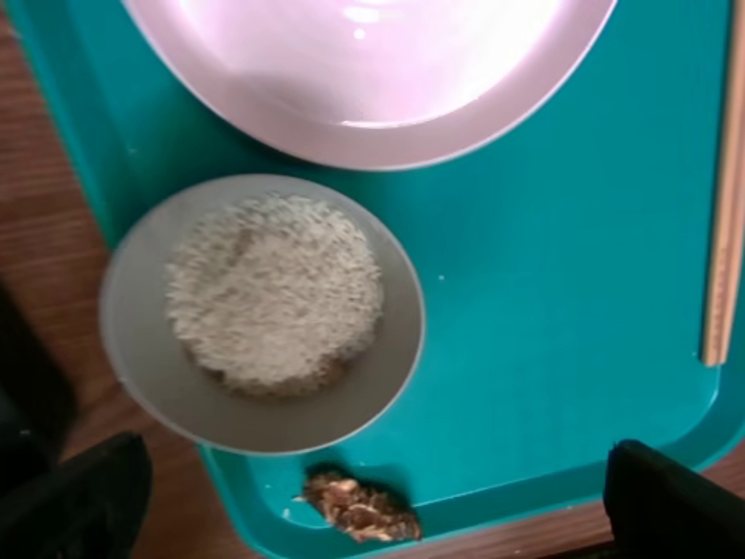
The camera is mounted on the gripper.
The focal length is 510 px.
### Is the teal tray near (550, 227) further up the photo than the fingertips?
Yes.

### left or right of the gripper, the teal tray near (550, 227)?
Right for the teal tray near (550, 227).

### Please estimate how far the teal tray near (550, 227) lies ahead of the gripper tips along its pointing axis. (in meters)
Roughly 0.158 m ahead of the tips.

